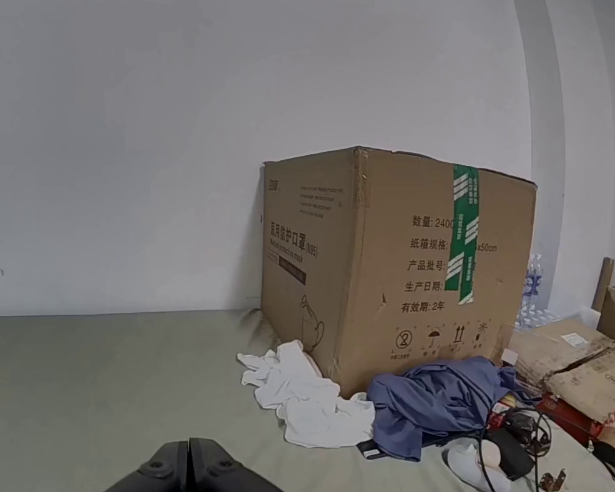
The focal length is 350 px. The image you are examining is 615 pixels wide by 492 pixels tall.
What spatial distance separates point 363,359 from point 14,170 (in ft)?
3.791

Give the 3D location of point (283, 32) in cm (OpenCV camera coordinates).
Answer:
(-3.3, -73.9, 111.6)

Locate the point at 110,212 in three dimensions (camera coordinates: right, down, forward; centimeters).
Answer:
(-61.6, -12.1, 100.4)

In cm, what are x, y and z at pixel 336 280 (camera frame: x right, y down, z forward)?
(5.8, 6.6, 69.5)

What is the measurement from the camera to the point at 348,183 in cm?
64.2

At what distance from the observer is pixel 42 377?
0.594 meters

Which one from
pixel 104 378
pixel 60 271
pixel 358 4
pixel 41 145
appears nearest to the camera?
pixel 104 378

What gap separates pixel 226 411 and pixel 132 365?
0.286m

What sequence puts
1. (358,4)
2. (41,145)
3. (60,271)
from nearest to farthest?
(41,145), (60,271), (358,4)

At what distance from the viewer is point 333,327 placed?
69.8cm

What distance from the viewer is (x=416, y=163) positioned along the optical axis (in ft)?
2.134

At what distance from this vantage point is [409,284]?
68.7 cm

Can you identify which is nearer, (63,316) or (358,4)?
(63,316)

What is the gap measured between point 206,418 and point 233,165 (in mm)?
805

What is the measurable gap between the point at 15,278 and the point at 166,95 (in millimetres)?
805

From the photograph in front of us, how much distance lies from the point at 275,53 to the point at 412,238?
2.710 feet

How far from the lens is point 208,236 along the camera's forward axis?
114.1cm

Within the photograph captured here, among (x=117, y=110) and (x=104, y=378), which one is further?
(x=117, y=110)

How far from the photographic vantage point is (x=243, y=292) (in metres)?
1.220

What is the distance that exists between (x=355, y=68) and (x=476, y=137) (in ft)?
2.096

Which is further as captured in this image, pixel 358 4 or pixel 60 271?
pixel 358 4

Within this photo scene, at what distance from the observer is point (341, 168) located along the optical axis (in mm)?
666

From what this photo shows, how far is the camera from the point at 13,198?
0.866 metres
